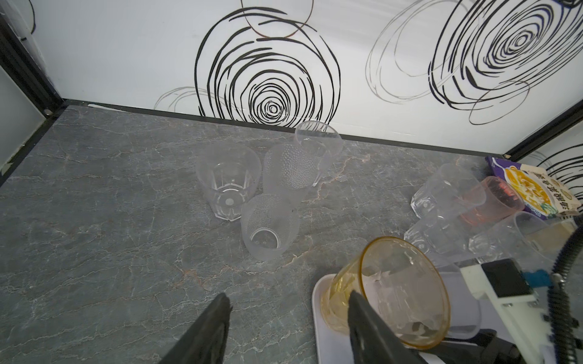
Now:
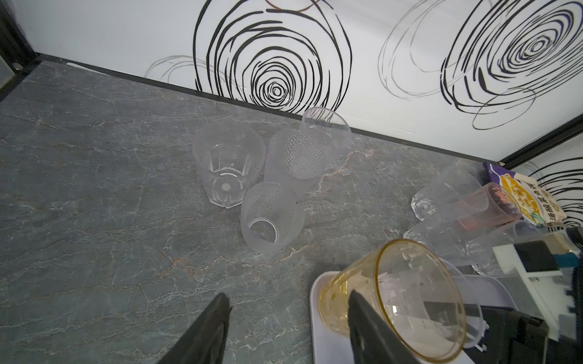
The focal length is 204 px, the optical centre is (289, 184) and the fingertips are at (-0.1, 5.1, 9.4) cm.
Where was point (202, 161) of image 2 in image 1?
[205, 180]
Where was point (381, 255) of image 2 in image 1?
[364, 254]
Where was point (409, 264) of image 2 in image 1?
[397, 261]
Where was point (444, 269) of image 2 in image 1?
[431, 266]
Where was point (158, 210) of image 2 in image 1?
[169, 227]
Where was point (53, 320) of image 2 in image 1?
[83, 330]
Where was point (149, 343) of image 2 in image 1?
[165, 347]
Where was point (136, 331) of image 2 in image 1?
[153, 337]
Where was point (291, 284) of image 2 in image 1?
[293, 288]
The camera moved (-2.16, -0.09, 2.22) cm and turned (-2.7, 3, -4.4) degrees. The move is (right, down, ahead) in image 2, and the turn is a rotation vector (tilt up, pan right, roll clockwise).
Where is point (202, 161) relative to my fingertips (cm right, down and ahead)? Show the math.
Same point in image 1: (205, 180)
Lens distortion: small
Corrected for the turn = (205, 180) rotated by (2.7, -3, 4.4) degrees = (193, 163)
Shift in x = 193 - 202 = -9 px, too small to triangulate
Depth ≈ 26.7 cm
Right of the camera ≈ -11.4 cm
Down from the camera ≈ -2.8 cm
Offset = (right, down, depth) - fingertips = (-11.4, -2.8, 26.7) - (-0.1, 5.1, 9.4) = (-11.3, -7.9, 17.3) cm
Is that point where the fingertips would close? no
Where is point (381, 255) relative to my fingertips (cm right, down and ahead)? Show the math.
Same point in image 1: (364, 254)
Lens distortion: small
Corrected for the turn = (364, 254) rotated by (2.7, -3, 4.4) degrees = (346, 247)
Shift in x = 346 - 381 = -35 px
Pixels from centre = 346 - 289 = 57 px
Depth = (focal length * move right - pixels from centre * move ahead) / shift = (204 * (-2.16) - 57 * 2.22) / (-35) = (-440.64 - 126.54) / (-35) = -567.18 / (-35) = 16.2 cm
Right of the camera ≈ 7.3 cm
Down from the camera ≈ 5.2 cm
Offset = (right, down, depth) - fingertips = (7.3, 5.2, 16.2) - (-0.1, 5.1, 9.4) = (7.4, 0.1, 6.8) cm
Is that point where the fingertips would close? no
